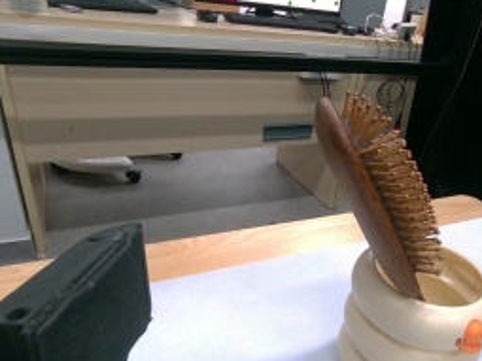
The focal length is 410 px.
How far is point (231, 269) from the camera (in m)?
0.425
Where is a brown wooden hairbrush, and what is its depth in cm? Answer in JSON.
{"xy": [369, 155], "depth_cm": 20.5}
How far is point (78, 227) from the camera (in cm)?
152.9
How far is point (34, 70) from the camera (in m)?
1.130
